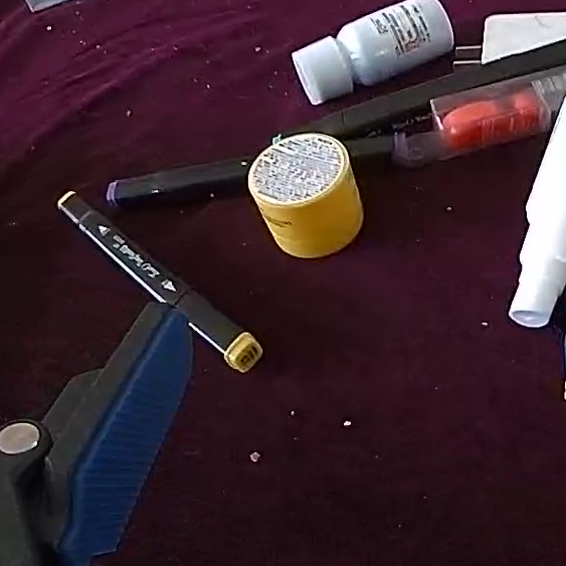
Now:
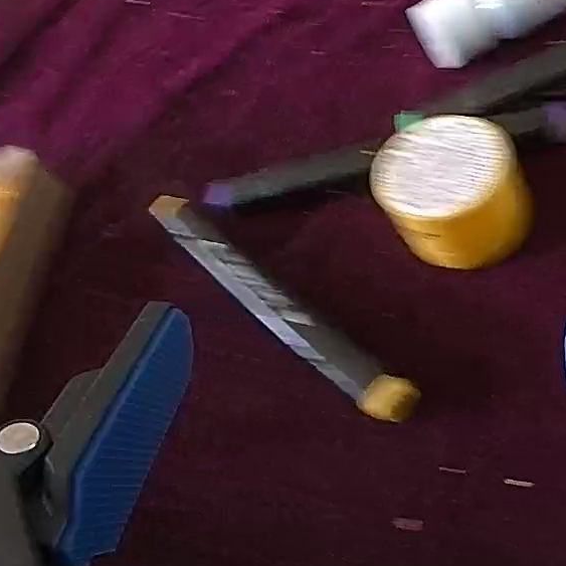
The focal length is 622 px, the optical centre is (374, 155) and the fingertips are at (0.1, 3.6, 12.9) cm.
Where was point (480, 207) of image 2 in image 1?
[323, 200]
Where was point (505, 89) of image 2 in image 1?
[360, 119]
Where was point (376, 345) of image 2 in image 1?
[235, 313]
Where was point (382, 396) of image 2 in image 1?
[236, 351]
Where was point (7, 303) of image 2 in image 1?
out of view
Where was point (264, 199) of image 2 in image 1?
[156, 196]
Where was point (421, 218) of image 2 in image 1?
[277, 206]
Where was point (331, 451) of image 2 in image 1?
[194, 398]
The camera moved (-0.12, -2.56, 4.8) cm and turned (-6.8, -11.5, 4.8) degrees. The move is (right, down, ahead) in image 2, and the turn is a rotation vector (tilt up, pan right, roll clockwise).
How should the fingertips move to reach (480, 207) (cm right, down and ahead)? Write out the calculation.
Same point in image 1: (323, 200)
Lens distortion: small
With the camera's turn undone = (323, 200) rotated by (6.8, 11.5, -4.8) degrees = (449, 125)
Disparity in y = 125 - 207 = -82 px
Pixels from centre = 125 - 155 = -30 px
Depth = (focal length × move down - pixels from centre × move ahead) / disparity = (622 × (-2.56) - (-30) × 4.8) / (-82) = (-1592.32 - (-144)) / (-82) = -1448.32 / (-82) = 17.7 cm
Right of the camera = (x - centre x) × depth / focal length = (480 - 374) × 17.7 / 622 = 3.0 cm
Down from the camera = (y - centre y) × depth / focal length = (207 - 155) × 17.7 / 622 = 1.5 cm
Offset = (right, down, depth) - fingertips = (3.0, 1.5, 17.7) - (0.1, 3.6, 12.9) = (2.9, -2.1, 4.8) cm
Would closing now pinch that exact spot? no
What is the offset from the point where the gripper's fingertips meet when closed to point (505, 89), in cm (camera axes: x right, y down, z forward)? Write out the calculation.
Same point in image 1: (360, 119)
Lens distortion: small
With the camera's turn undone = (360, 119) rotated by (6.8, 11.5, -4.8) degrees = (480, 39)
Disparity in y = 39 - 89 = -50 px
Pixels from centre = 39 - 155 = -116 px
Depth = (focal length × move down - pixels from centre × move ahead) / disparity = (622 × (-2.56) - (-116) × 4.8) / (-50) = (-1592.32 - (-556.8)) / (-50) = -1035.52 / (-50) = 20.7 cm
Right of the camera = (x - centre x) × depth / focal length = (505 - 374) × 20.7 / 622 = 4.4 cm
Down from the camera = (y - centre y) × depth / focal length = (89 - 155) × 20.7 / 622 = -2.2 cm
Offset = (right, down, depth) - fingertips = (4.4, -2.2, 20.7) - (0.1, 3.6, 12.9) = (4.3, -5.8, 7.8) cm
Would closing now pinch that exact spot? no
